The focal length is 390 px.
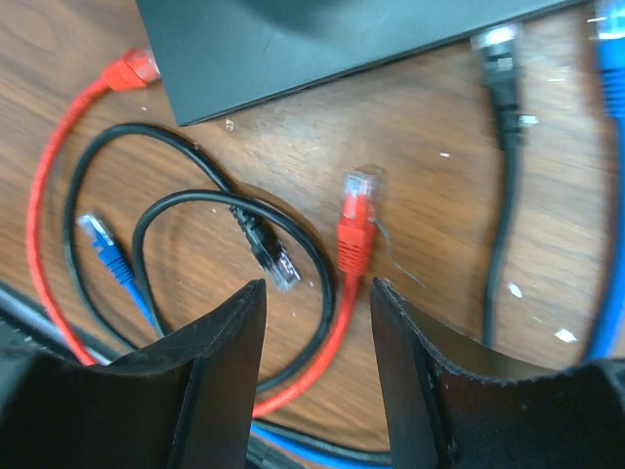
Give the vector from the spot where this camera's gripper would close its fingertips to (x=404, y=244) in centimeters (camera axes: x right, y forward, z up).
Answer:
(3.7, 1.2, 1.6)

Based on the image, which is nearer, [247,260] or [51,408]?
[51,408]

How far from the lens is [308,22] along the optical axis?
11.9 cm

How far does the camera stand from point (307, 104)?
15.4cm

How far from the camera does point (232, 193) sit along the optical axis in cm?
17.2

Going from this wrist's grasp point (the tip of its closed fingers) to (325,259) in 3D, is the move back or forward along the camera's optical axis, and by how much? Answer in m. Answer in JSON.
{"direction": "forward", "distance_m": 0.026}

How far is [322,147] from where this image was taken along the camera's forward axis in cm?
15.8

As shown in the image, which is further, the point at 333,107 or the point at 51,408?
the point at 333,107

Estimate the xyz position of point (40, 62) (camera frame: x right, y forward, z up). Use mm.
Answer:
(-140, 190, 89)

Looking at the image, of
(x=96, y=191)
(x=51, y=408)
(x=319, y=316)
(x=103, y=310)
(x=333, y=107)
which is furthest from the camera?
(x=103, y=310)

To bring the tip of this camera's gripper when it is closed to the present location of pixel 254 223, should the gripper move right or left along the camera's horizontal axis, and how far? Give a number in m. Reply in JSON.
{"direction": "left", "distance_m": 0.028}

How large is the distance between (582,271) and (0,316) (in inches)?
14.37

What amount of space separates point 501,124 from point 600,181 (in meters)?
0.043

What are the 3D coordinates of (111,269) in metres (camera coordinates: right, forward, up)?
(-0.114, 0.209, -0.016)

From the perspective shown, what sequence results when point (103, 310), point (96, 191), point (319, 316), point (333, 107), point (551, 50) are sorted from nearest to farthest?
1. point (551, 50)
2. point (333, 107)
3. point (319, 316)
4. point (96, 191)
5. point (103, 310)

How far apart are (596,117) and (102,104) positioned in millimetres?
209

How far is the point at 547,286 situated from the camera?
150 mm

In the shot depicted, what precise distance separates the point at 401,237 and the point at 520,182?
0.161 feet

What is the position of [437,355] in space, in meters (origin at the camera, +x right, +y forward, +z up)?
(0.023, 0.074, -0.022)

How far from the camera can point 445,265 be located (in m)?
0.159

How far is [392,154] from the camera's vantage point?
150 mm

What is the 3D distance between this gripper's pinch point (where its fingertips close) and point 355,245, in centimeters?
2.4

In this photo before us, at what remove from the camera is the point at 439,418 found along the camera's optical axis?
6.3 cm

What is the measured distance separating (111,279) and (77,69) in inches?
4.54

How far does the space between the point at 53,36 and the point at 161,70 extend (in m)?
0.088

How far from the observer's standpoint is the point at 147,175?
0.631 ft

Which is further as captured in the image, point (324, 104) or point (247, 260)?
point (247, 260)
